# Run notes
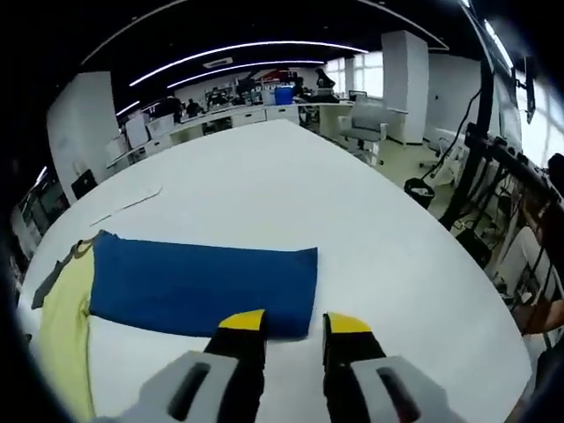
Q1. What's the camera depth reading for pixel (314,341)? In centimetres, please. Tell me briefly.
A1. About 12.1 centimetres.

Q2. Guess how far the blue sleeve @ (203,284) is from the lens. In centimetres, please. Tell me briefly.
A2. Roughly 16.6 centimetres.

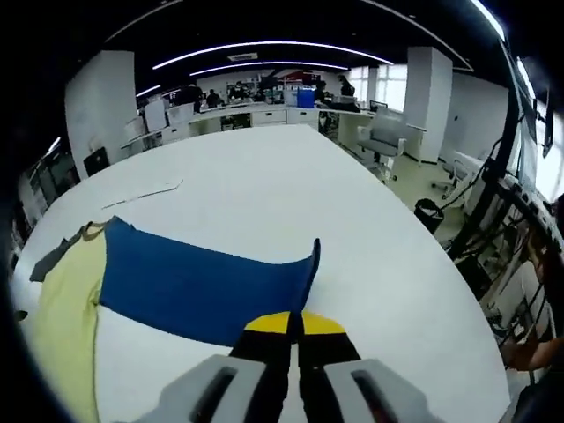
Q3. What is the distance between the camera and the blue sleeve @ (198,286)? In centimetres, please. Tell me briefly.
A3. Roughly 18.4 centimetres.

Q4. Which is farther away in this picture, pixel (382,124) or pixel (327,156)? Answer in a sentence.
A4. Pixel (382,124), it's more distant.

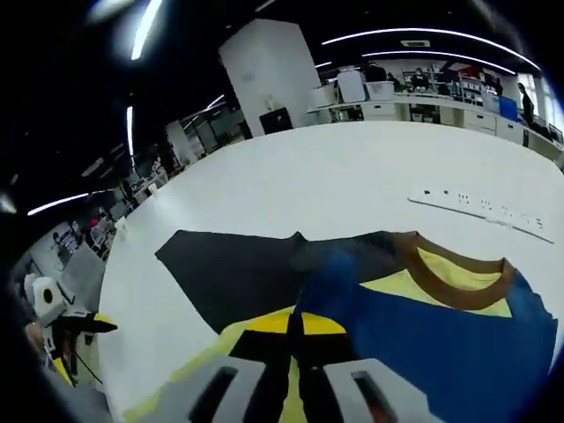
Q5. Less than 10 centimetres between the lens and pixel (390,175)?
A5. No.

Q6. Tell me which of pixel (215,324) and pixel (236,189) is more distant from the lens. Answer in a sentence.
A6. Pixel (236,189) is further away.

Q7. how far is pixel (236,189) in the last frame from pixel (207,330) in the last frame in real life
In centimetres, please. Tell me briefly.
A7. Around 34.4 centimetres, point to point.

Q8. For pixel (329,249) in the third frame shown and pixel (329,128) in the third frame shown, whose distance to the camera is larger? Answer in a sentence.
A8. It would be pixel (329,128) in the third frame shown.

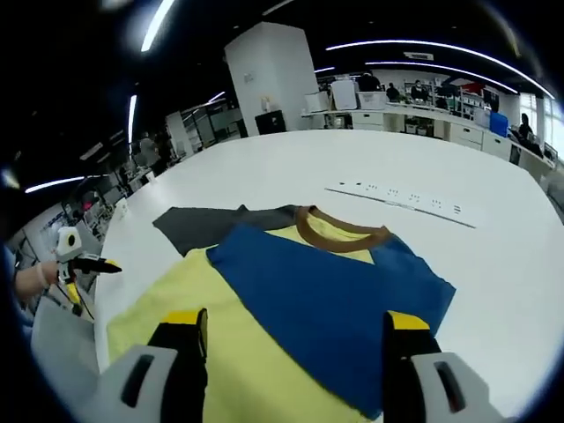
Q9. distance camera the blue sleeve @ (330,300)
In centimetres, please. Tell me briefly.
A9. Estimated at 16.4 centimetres.

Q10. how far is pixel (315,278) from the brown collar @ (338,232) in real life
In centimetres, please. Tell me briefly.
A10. Just about 8.1 centimetres.

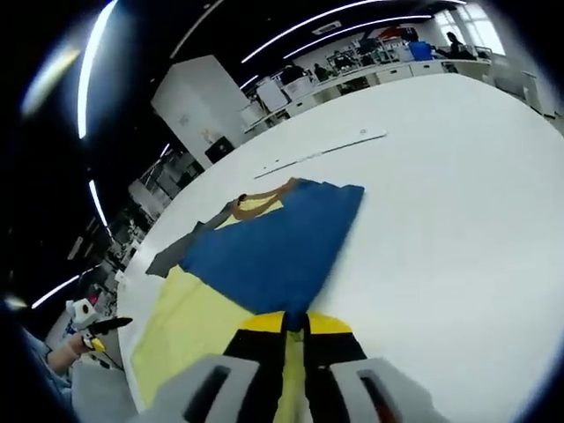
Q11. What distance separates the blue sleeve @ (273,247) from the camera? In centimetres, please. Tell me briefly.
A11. 18.8 centimetres or so.

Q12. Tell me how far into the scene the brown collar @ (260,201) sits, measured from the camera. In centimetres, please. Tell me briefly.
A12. Maybe 29.2 centimetres.

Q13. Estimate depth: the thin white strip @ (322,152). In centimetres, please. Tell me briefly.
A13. Roughly 32.0 centimetres.

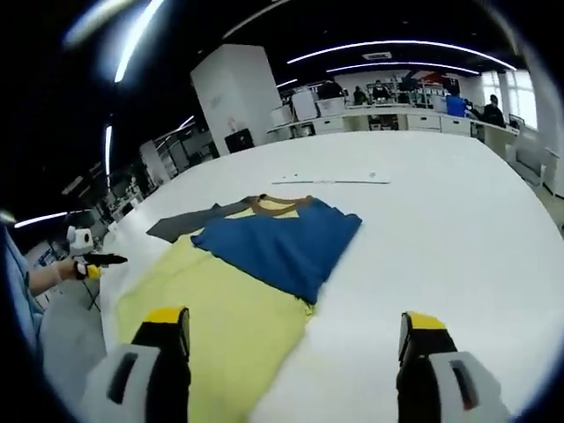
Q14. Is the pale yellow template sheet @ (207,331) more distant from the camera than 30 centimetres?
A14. No.

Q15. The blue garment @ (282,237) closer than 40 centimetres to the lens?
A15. Yes.

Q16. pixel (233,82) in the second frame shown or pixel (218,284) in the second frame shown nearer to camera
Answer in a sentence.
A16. Pixel (218,284) in the second frame shown is closest.

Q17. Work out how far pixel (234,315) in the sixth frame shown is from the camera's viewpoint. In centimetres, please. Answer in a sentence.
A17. The depth is 17.9 centimetres.

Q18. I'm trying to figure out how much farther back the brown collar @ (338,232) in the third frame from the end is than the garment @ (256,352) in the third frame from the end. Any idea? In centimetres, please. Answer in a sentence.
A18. Depth difference is 10.7 centimetres.

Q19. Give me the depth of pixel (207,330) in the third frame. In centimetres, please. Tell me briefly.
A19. 15.7 centimetres, roughly.

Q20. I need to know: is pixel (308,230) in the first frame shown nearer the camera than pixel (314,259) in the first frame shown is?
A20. No.

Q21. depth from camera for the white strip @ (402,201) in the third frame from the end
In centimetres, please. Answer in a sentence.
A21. Its depth is about 27.4 centimetres.

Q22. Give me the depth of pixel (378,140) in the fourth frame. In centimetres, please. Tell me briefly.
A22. 58.7 centimetres, roughly.

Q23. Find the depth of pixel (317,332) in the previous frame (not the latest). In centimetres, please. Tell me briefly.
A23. About 8.2 centimetres.

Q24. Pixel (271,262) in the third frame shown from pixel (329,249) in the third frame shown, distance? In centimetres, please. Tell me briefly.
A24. Around 6.5 centimetres.

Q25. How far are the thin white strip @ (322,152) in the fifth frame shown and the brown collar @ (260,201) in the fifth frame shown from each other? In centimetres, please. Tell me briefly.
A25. Estimated: 14.6 centimetres.

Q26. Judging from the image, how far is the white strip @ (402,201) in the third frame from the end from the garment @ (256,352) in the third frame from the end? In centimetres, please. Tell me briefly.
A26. Approximately 30.2 centimetres.

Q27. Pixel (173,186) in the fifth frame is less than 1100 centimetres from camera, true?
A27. Yes.

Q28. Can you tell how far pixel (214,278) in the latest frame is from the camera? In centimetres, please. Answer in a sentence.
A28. The camera is 23.6 centimetres from pixel (214,278) in the latest frame.

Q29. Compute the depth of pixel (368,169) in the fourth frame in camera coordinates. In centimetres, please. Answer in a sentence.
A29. It's 39.4 centimetres away.

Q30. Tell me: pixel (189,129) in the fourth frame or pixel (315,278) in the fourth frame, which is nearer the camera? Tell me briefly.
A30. Pixel (315,278) in the fourth frame.

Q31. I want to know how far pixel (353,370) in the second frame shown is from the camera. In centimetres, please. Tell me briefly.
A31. 5.1 centimetres, roughly.

